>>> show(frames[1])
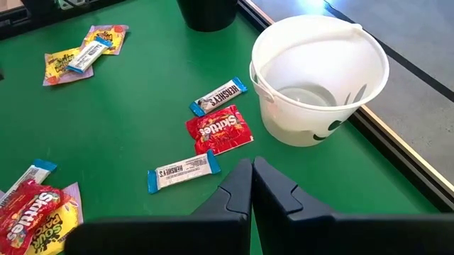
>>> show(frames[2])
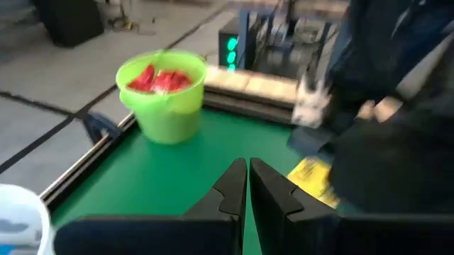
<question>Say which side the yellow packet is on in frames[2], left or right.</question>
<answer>right</answer>
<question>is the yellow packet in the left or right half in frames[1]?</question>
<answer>left</answer>
